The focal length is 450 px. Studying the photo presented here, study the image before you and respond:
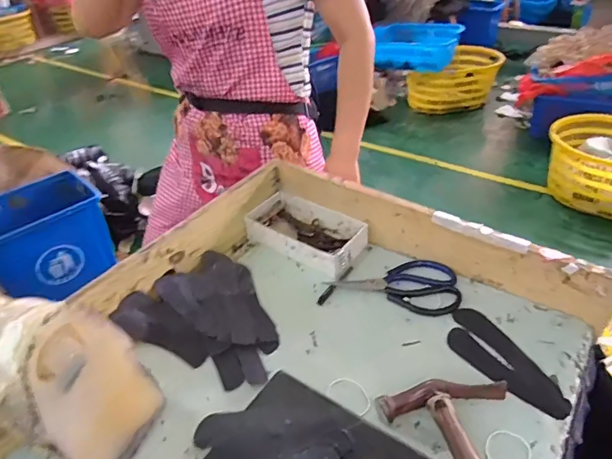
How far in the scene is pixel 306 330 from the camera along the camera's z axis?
60.9 centimetres

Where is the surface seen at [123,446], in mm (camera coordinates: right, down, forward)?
(-195, 231, 479)

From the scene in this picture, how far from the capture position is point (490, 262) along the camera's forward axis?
62.8cm

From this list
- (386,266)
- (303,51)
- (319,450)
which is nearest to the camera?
(319,450)

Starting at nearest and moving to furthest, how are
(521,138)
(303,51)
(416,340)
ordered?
1. (416,340)
2. (303,51)
3. (521,138)

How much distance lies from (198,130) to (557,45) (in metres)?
2.238

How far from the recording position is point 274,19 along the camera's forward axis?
0.777 meters

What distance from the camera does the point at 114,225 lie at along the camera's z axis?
1.942 meters

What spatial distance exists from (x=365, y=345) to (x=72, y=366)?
345 mm

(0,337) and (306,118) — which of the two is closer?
(0,337)

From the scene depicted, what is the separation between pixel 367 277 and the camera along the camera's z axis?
680mm

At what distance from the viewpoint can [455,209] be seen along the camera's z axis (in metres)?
2.351

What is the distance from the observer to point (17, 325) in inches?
14.48

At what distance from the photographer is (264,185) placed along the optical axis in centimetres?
76.9

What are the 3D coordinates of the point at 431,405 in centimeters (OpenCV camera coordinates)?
(13.7, 19.3, 49.2)

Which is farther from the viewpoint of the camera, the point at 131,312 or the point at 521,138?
the point at 521,138

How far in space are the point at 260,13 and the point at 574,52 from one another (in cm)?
218.8

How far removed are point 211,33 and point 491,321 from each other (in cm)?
61.4

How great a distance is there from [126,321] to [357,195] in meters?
0.378

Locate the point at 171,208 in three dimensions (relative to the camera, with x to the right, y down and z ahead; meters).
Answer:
(-0.292, -0.045, 0.977)

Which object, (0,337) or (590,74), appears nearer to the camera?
(0,337)

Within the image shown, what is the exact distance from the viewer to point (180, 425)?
0.513m

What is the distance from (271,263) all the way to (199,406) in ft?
0.827
